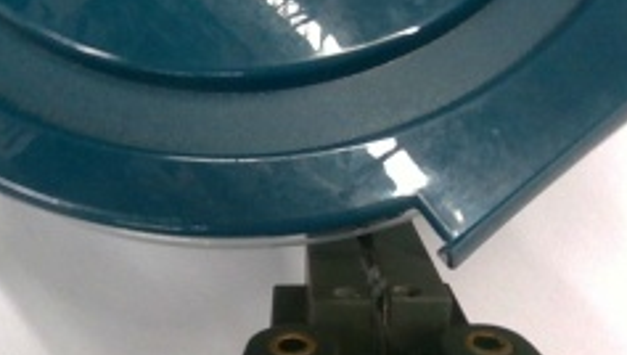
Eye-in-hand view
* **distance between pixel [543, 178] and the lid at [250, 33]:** 2 inches
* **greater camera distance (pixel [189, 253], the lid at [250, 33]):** pixel [189, 253]
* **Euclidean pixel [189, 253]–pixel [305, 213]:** 3 inches
